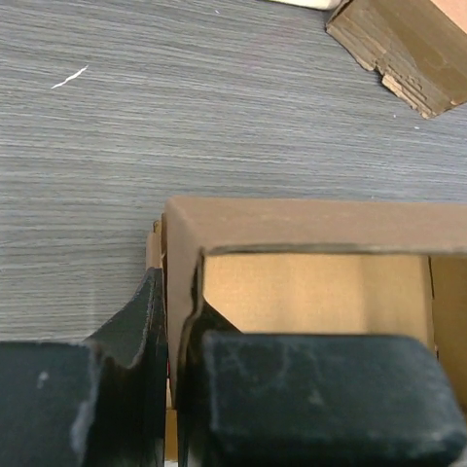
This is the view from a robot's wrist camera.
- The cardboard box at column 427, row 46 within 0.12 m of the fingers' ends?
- Nope
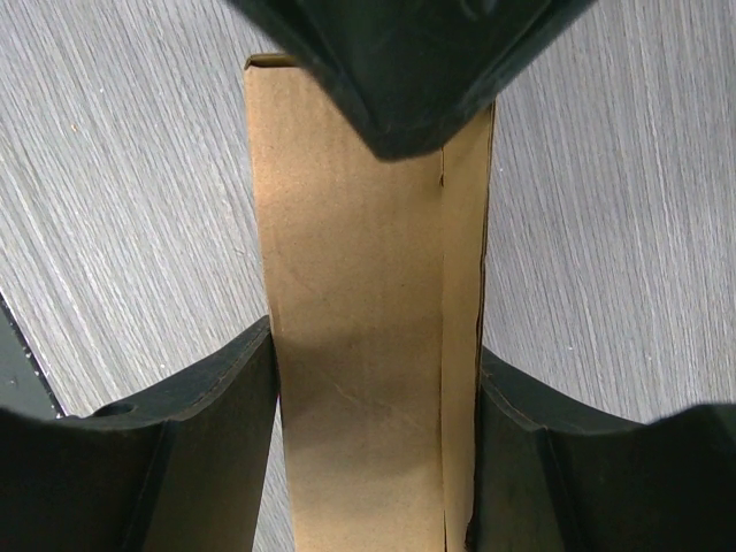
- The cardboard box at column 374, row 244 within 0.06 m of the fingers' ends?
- Yep
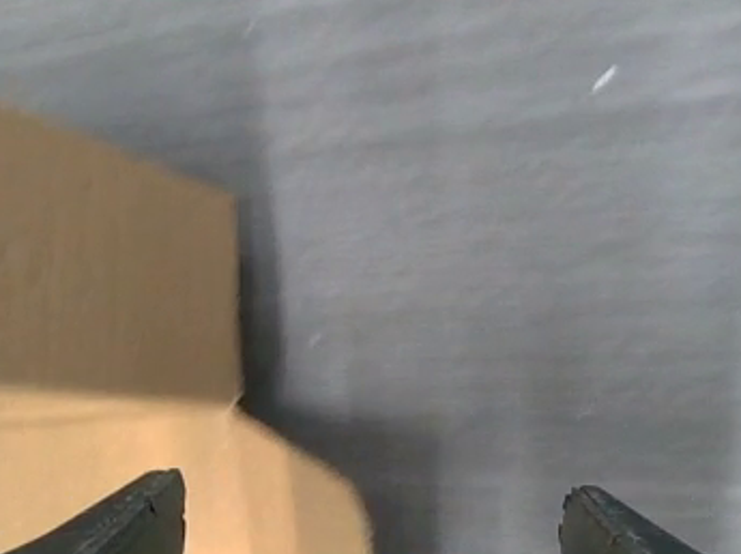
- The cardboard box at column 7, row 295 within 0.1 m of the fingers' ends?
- Yep
